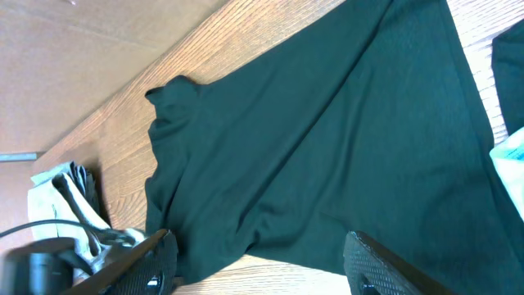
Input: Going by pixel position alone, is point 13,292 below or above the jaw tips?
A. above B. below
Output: B
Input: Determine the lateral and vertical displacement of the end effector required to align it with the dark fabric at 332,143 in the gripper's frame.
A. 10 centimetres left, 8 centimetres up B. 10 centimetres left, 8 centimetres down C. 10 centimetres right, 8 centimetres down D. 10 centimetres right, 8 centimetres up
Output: C
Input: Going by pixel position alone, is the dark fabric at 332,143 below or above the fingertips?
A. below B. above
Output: B
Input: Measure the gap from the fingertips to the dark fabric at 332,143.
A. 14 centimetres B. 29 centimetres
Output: B
